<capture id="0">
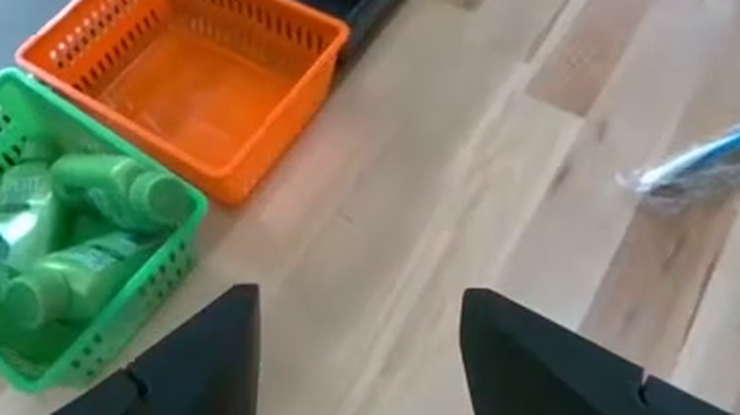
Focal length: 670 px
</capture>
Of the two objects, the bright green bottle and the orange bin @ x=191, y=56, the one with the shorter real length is the bright green bottle.
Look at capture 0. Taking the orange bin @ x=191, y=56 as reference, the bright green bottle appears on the left side in the photo.
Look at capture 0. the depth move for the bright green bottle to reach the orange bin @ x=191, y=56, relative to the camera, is farther
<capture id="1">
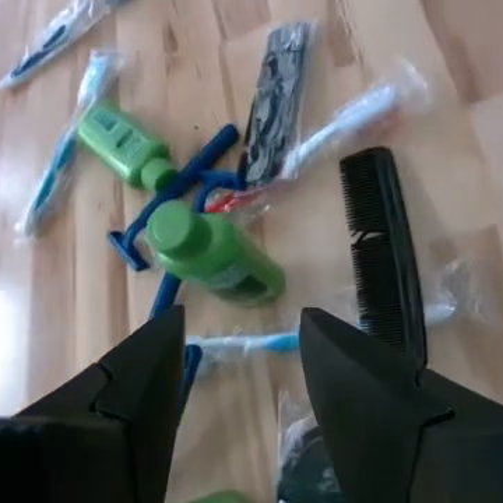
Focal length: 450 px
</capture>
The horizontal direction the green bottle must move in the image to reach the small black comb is right.
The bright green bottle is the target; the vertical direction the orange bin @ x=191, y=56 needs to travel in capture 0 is down.
